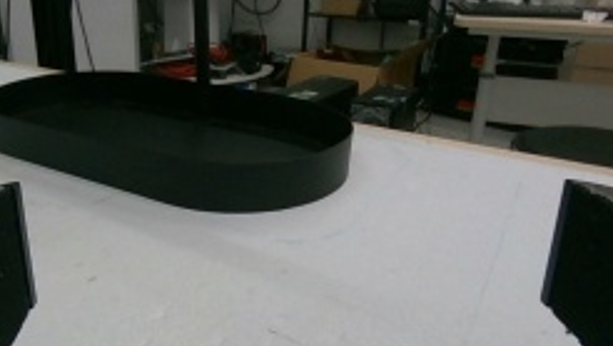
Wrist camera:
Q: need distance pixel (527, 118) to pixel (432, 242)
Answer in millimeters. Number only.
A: 1670
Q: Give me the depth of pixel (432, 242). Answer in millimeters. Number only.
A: 285
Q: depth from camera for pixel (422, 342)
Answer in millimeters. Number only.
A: 210
